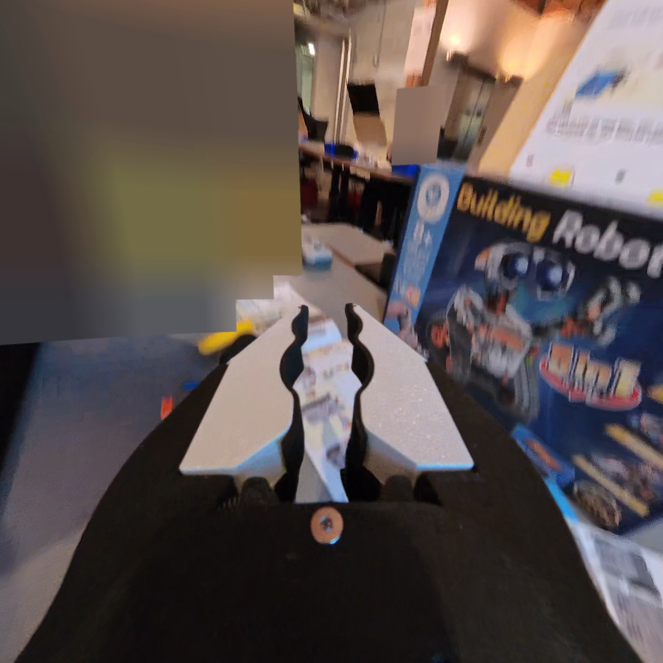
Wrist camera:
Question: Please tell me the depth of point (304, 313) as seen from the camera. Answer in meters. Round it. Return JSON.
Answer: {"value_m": 0.13}

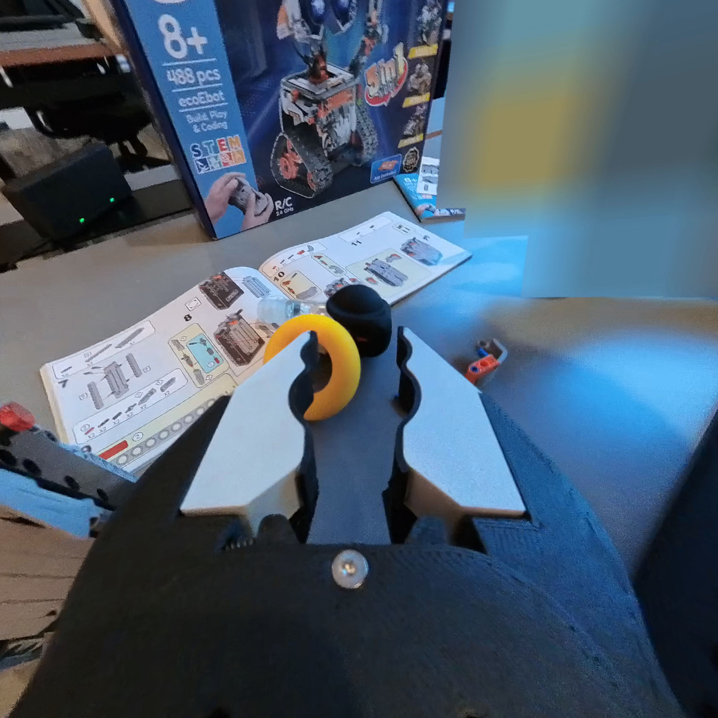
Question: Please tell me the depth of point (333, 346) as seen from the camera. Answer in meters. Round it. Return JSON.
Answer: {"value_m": 0.18}

